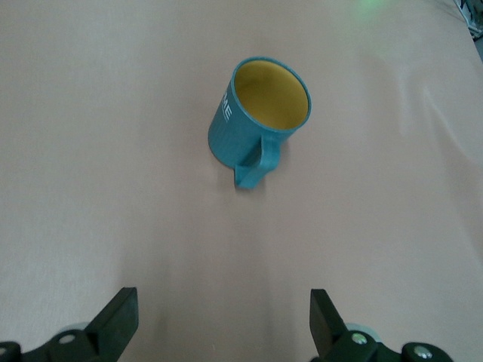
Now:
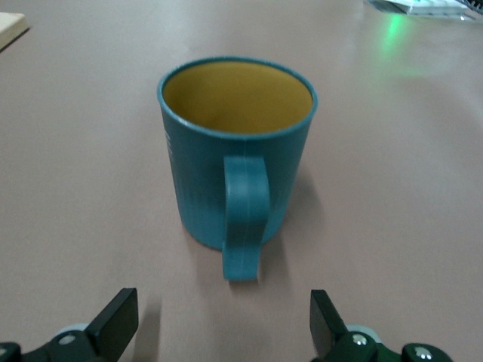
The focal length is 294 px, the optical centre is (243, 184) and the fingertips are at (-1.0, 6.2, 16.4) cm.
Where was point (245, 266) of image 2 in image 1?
[253, 182]
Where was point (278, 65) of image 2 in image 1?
[293, 73]
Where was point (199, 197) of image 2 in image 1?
[233, 142]
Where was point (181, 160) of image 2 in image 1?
[234, 125]
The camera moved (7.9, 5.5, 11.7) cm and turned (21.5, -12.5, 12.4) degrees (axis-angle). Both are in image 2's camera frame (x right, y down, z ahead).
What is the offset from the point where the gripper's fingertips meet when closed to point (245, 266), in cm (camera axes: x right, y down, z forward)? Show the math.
Match in image 1: (253, 182)
Lens distortion: small
With the camera's turn undone = (253, 182) rotated by (-21.5, 12.5, -12.4) degrees = (334, 289)
Disparity in x = 334 − 245 = 89 px
Pixels from centre = 334 − 243 = 91 px
Depth = (focal length × move right − pixels from centre × move ahead) ÷ disparity = (294 × 7.9 − 91 × 11.7) ÷ 89 = (2322.6 − 1064.7) ÷ 89 = 1257.9 ÷ 89 = 14.1 cm
Right of the camera = (x − centre x) × depth ÷ focal length = (245 − 243) × 14.1 ÷ 294 = 0.1 cm
Down from the camera = (y − centre y) × depth ÷ focal length = (266 − 184) × 14.1 ÷ 294 = 3.9 cm
Offset = (right, down, depth) − fingertips = (0.1, 3.9, 14.1) − (-1.0, 6.2, 16.4) = (1.1, -2.3, -2.3) cm
Would the fingertips close on that exact spot? no
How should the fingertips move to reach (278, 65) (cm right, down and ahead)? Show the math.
Match in image 1: (293, 73)
Lens distortion: small
With the camera's turn undone = (293, 73) rotated by (-21.5, 12.5, -12.4) degrees = (343, 170)
Disparity in y = 170 − 65 = 105 px
Pixels from centre = 170 − 184 = -14 px
Depth = (focal length × move down − pixels from centre × move ahead) ÷ disparity = (294 × 5.5 − (-14) × 11.7) ÷ 105 = (1617 − (-163.8)) ÷ 105 = 1780.8 ÷ 105 = 17.0 cm
Right of the camera = (x − centre x) × depth ÷ focal length = (278 − 243) × 17.0 ÷ 294 = 2.0 cm
Down from the camera = (y − centre y) × depth ÷ focal length = (65 − 184) × 17.0 ÷ 294 = -6.9 cm
Offset = (right, down, depth) − fingertips = (2.0, -6.9, 17.0) − (-1.0, 6.2, 16.4) = (3.0, -13.1, 0.6) cm
Would the fingertips close on that exact spot? no
